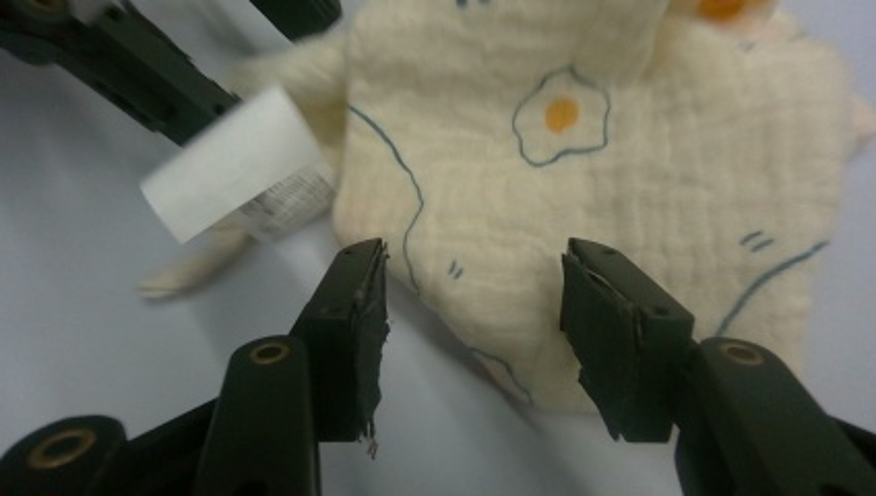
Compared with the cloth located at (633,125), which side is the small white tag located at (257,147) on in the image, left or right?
left
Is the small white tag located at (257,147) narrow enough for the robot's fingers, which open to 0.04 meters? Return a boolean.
True
